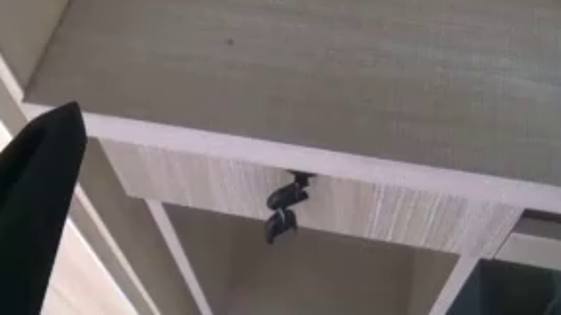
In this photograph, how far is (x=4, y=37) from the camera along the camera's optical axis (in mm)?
368

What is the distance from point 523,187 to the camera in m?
0.364

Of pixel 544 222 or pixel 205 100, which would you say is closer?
pixel 205 100

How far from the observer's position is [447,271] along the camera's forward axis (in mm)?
620

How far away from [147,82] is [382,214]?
19.3 cm

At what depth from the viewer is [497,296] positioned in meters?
1.048

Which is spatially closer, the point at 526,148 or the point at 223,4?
the point at 526,148

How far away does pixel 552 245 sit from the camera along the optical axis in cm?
46.0

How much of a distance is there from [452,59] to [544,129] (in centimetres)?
7.1

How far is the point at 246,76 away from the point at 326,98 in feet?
0.172

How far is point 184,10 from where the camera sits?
1.416 feet

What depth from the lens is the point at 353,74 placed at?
0.401 m

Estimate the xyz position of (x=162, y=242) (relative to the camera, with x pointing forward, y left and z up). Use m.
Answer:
(0.715, 0.132, -0.096)

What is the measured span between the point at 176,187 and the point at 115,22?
0.135 m

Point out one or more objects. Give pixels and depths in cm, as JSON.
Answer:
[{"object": "key", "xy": [283, 201], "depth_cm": 42.4}]

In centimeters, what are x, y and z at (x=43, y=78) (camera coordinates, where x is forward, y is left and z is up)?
(40.4, 15.1, 5.0)

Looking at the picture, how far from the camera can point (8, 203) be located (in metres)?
0.097

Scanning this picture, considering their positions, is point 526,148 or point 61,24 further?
point 61,24
